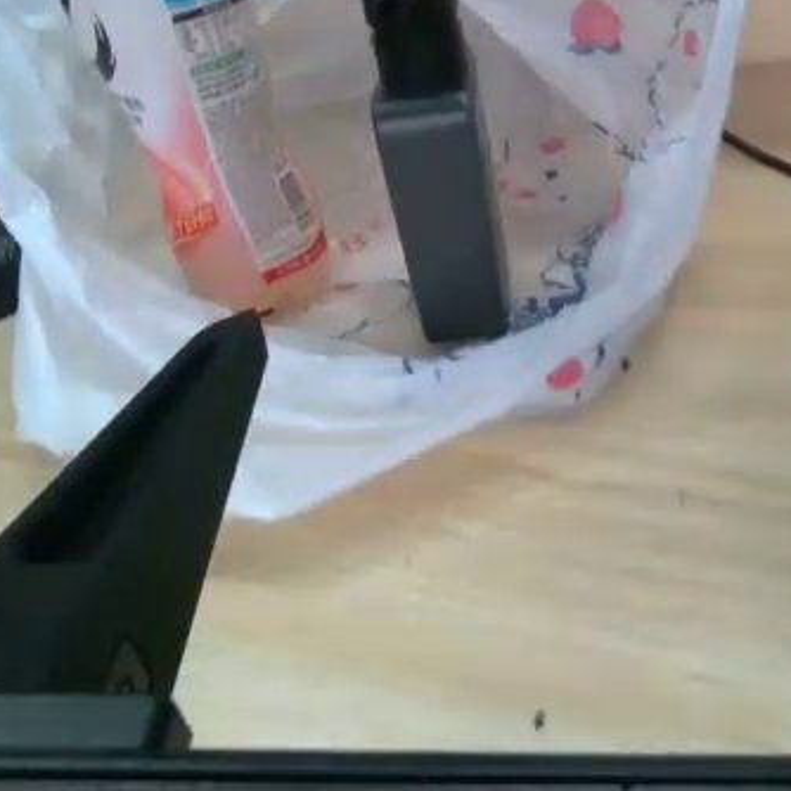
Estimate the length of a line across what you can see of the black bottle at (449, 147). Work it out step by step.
Physical size ≈ 3.8 cm
Edges: (382, 160), (487, 140)
Apparent size = √((487 − 382)² + (160 − 140)²) = 107 px
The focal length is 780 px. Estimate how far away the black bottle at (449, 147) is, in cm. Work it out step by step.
Depth = focal length × physical size / apparent size = 780 × 3.8 / 107 = 27.7 cm
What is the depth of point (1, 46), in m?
0.322
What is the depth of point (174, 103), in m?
0.293
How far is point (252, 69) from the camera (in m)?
0.307
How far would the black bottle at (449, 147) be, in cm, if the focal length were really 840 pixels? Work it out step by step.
Depth = focal length × physical size / apparent size = 840 × 3.8 / 107 = 29.8 cm
